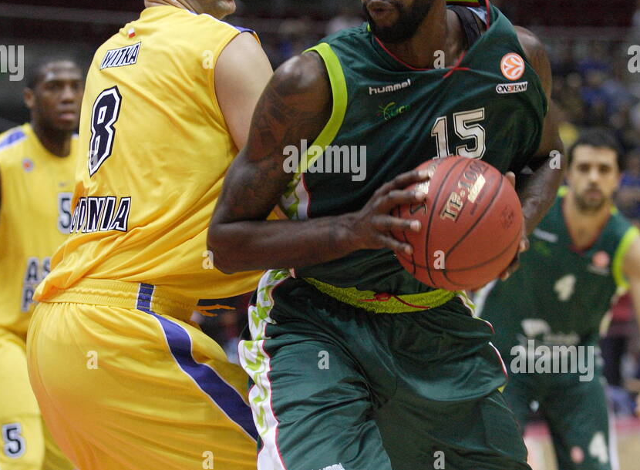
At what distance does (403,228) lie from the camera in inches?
106

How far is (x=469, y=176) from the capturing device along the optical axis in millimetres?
2790

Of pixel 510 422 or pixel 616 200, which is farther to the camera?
pixel 616 200

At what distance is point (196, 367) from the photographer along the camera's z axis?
310 centimetres

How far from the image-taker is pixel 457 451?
314cm

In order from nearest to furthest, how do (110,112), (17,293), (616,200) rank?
(110,112) → (17,293) → (616,200)

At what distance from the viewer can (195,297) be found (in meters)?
3.27

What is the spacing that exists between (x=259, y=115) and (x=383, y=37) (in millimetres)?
412

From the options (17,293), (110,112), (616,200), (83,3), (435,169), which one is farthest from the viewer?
(83,3)

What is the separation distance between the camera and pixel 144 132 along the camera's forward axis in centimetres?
320

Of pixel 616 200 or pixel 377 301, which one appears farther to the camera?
pixel 616 200

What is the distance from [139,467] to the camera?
318 centimetres

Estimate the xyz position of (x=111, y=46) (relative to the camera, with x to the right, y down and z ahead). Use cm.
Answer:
(-64, -58, 343)

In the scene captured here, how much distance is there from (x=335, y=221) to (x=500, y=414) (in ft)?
2.63

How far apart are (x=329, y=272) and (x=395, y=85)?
0.54 m

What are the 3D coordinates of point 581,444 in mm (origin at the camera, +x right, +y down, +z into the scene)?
(1258, 1009, 5408)

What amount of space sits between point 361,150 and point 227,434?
0.87 metres

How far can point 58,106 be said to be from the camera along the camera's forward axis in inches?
198

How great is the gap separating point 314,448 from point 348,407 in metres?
0.17

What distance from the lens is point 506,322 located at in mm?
5624

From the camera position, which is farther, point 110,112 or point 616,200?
point 616,200

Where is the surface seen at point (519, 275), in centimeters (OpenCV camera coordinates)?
(100, 20, 563)

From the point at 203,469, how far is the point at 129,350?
1.30ft
